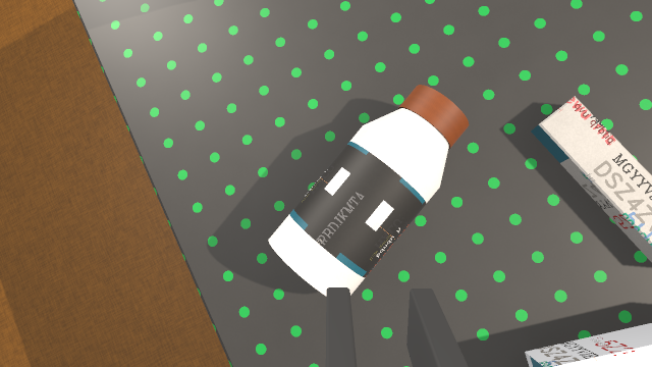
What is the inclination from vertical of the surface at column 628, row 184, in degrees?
90
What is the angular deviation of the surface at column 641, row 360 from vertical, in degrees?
90
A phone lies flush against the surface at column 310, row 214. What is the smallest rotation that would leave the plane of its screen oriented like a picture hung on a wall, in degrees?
58
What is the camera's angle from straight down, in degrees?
11
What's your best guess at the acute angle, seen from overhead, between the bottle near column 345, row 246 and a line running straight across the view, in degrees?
50
